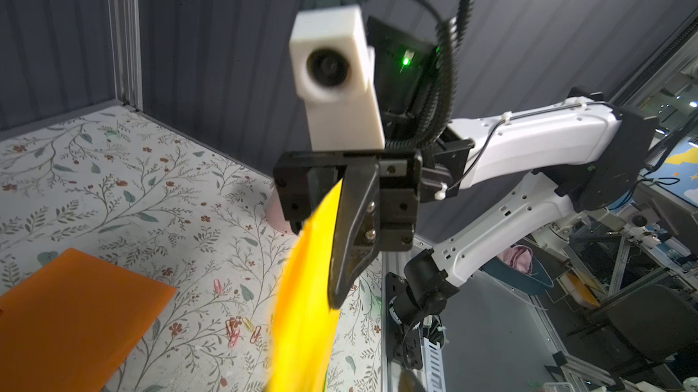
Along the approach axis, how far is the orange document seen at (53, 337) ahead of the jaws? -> 0.151 m.
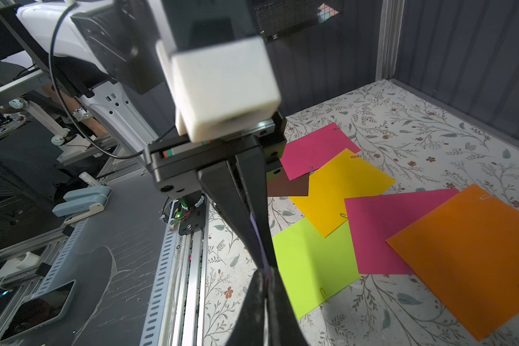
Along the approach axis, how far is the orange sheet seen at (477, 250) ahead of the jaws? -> 0.164 m.
